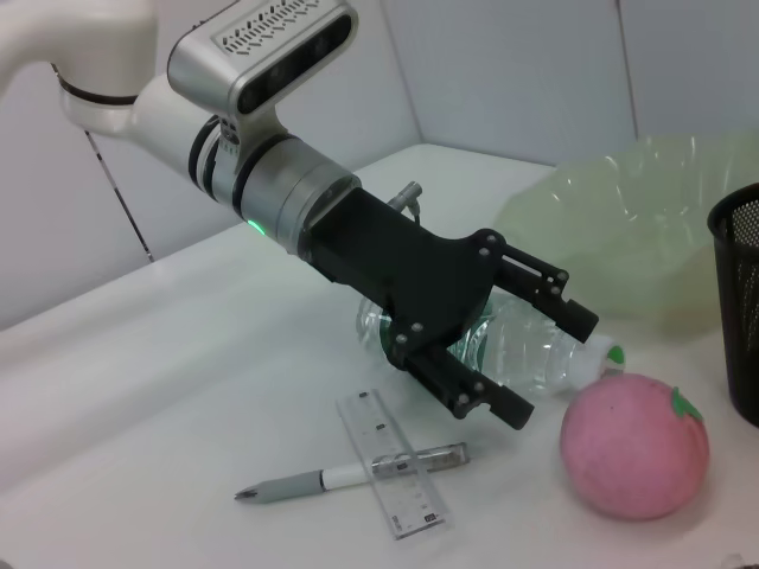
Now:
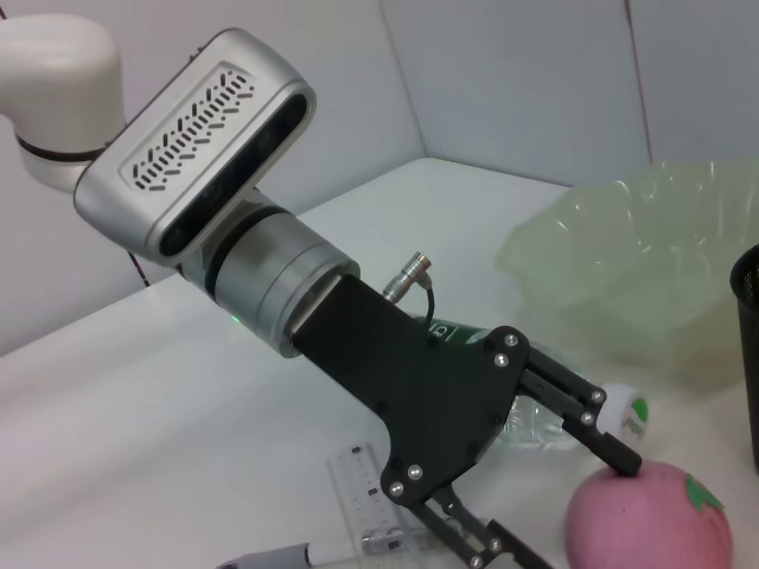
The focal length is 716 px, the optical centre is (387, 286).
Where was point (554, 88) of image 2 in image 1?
[547, 72]
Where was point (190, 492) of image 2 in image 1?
[207, 433]
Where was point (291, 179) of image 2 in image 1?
hidden
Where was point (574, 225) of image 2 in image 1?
[566, 196]
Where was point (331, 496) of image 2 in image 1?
[341, 432]
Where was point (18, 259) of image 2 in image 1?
[29, 230]
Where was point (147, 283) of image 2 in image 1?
[152, 259]
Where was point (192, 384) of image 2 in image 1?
[203, 344]
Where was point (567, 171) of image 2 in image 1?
[558, 152]
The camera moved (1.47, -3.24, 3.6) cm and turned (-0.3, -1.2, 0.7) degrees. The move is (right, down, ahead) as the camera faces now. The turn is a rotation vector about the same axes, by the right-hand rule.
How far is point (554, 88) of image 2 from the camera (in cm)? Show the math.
Match in image 1: (547, 72)
Lens distortion: small
Corrected for the turn = (547, 72) rotated by (0.3, 1.2, -0.7) degrees = (560, 65)
Shift in y = 65 - 88 = -23 px
Pixels from centre = 65 - 286 = -221 px
Depth = (focal length * move down - pixels from centre * move ahead) / shift = (716 * (-3.24) - (-221) * 3.6) / (-23) = (-2319.84 - (-795.6)) / (-23) = -1524.24 / (-23) = 66.3 cm
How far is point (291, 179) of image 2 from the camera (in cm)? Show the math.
Match in image 1: hidden, so can't triangulate
Estimated depth ≈ 88.8 cm
